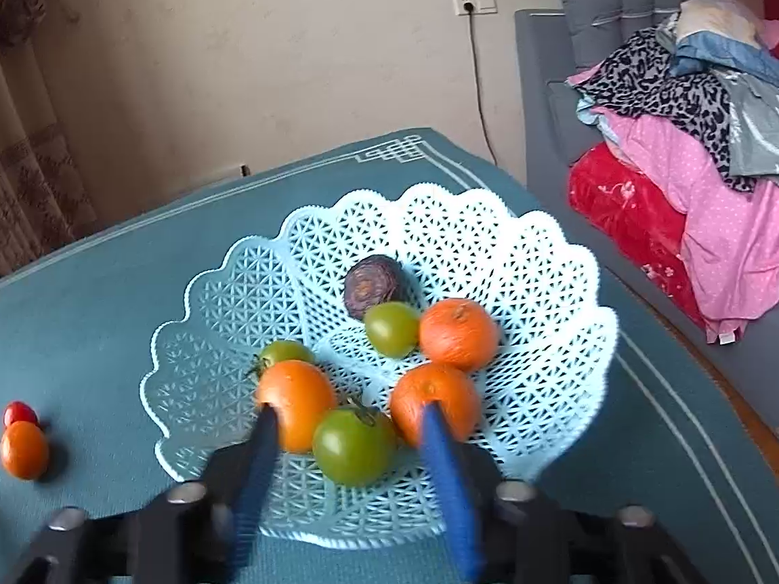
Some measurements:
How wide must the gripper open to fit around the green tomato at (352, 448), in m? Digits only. 0.034
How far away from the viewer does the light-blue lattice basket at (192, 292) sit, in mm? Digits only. 225
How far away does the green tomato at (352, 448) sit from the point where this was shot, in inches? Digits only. 6.0
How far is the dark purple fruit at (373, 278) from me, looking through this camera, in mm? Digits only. 236
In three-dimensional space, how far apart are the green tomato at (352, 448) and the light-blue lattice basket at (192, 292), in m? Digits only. 0.131
